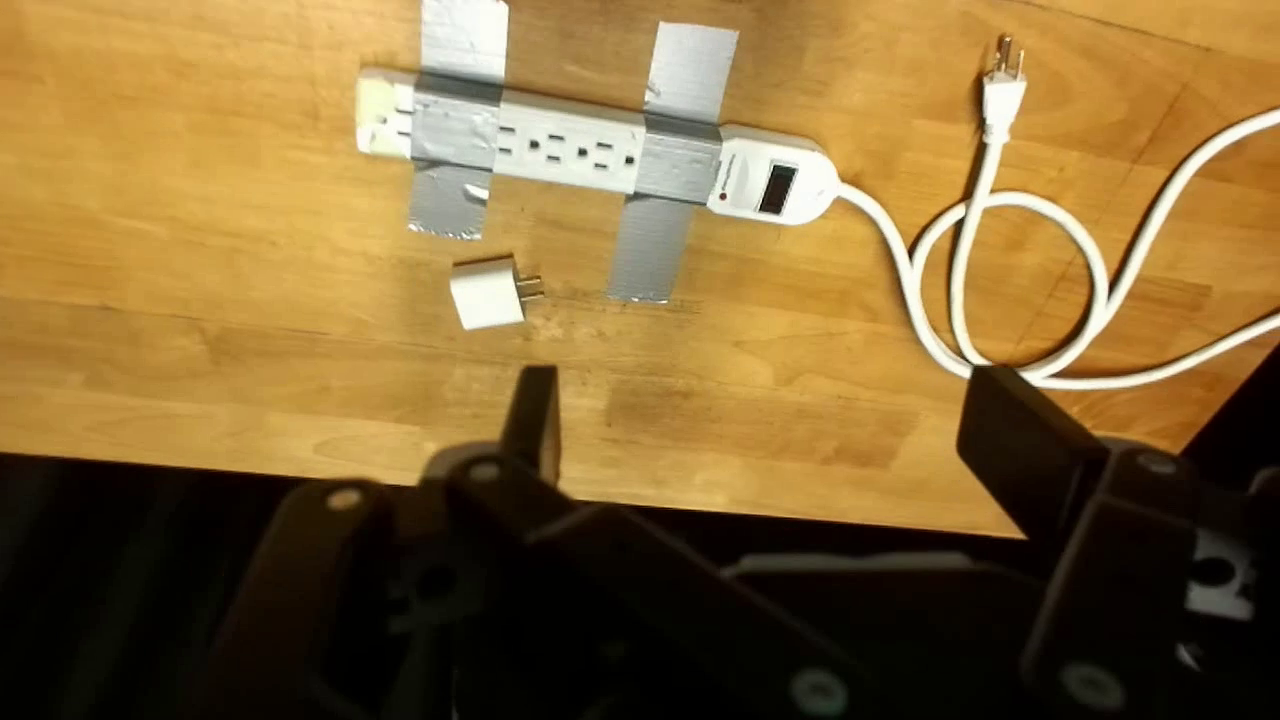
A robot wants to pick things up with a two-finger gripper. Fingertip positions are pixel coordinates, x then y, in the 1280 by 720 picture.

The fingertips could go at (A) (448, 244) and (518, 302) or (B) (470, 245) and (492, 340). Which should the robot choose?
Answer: B

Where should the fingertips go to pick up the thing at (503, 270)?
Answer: [[443, 298], [537, 290]]

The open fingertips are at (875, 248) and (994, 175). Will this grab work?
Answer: Yes

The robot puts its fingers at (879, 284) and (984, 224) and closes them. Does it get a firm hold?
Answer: Yes

